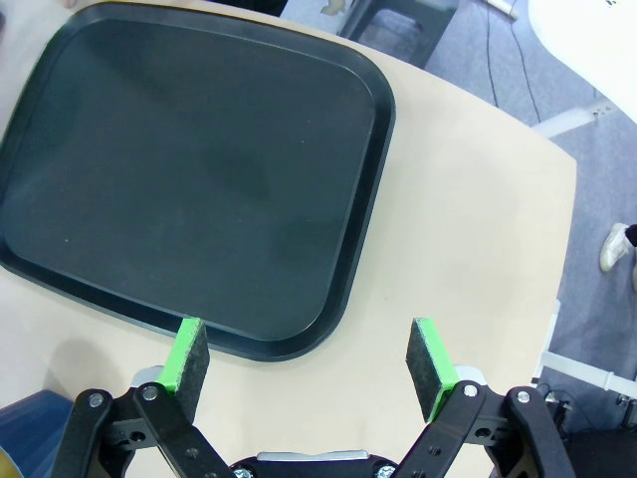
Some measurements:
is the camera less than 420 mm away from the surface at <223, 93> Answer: yes
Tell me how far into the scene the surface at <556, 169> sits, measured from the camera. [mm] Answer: Roughly 326 mm from the viewpoint.
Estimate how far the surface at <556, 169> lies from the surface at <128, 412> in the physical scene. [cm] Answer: Close to 41.6 cm.
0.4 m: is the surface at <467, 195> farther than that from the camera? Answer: no
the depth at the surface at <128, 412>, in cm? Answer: Roughly 8.7 cm from the viewpoint.
